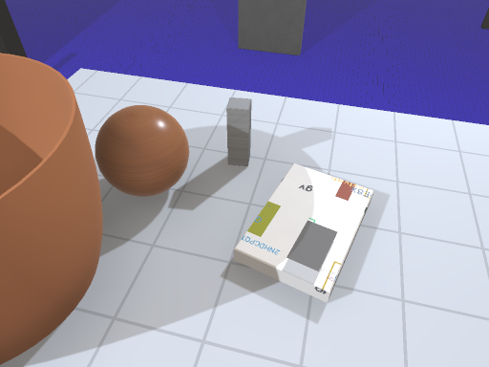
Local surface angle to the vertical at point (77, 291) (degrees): 16°
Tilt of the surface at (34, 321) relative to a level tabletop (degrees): 77°
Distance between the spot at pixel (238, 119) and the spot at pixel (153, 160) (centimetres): 7.4cm
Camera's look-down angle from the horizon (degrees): 43°
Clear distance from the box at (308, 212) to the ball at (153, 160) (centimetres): 6.3cm
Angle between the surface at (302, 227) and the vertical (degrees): 90°
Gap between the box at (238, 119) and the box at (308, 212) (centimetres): 3.6cm
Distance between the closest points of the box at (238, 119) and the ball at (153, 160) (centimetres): 3.2cm
